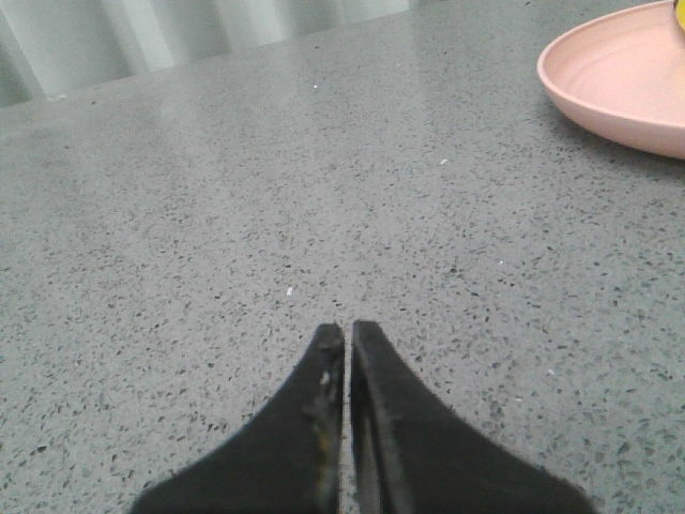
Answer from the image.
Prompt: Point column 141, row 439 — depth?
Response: 7.0 in.

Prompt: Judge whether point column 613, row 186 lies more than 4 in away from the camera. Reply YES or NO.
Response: YES.

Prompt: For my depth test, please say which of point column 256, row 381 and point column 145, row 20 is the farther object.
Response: Point column 145, row 20.

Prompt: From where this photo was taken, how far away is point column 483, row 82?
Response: 14.7 in.

